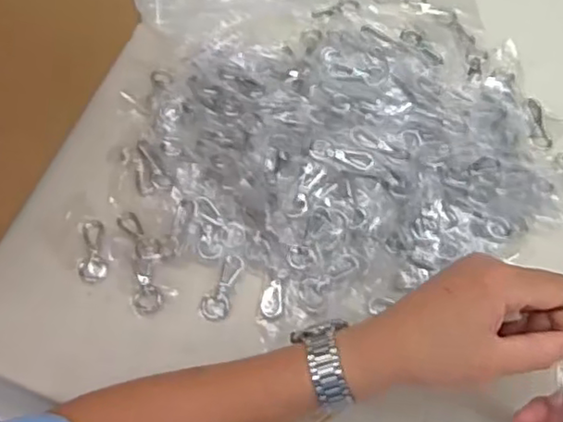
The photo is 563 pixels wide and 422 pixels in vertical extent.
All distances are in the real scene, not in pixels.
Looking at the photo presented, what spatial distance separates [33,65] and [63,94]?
57mm

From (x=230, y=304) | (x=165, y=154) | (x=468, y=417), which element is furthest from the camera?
(x=165, y=154)

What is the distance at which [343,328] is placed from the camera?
458 millimetres

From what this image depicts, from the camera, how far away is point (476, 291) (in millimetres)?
405

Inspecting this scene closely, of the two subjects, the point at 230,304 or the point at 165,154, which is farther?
the point at 165,154

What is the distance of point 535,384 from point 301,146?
0.891ft

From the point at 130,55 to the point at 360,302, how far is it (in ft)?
1.156

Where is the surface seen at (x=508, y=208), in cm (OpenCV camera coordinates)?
(20.4, -0.2, 56.7)

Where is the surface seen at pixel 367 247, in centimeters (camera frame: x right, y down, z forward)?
(7.5, 3.2, 55.3)

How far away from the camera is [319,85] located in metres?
0.620

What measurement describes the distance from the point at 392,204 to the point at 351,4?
263mm

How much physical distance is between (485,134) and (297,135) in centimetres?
18.3

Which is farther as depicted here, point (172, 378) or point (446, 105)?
point (446, 105)

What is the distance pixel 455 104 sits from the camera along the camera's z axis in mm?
623

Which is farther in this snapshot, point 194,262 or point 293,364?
point 194,262

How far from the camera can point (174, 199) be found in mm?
577

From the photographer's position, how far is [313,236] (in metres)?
0.543

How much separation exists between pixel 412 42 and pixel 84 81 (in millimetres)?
339

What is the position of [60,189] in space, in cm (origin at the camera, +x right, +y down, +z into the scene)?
(-20.2, -2.0, 58.8)

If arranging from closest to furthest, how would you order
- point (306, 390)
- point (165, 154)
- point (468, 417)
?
point (306, 390)
point (468, 417)
point (165, 154)

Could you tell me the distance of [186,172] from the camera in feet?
1.852

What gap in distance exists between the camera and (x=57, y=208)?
582mm

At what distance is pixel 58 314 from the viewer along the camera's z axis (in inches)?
21.38
